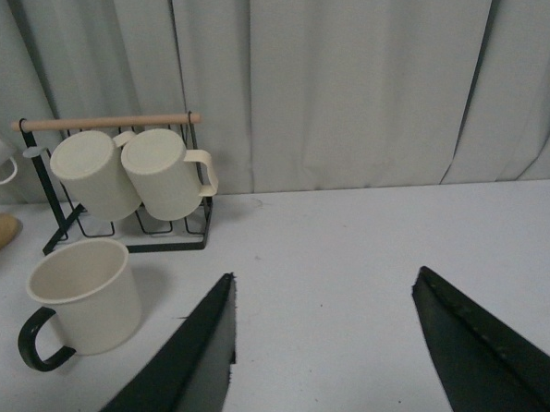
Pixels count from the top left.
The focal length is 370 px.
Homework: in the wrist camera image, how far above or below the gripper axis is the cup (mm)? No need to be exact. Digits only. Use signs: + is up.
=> -172
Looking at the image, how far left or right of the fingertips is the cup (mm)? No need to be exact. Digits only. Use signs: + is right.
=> -181
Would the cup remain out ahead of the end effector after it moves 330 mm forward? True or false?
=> false
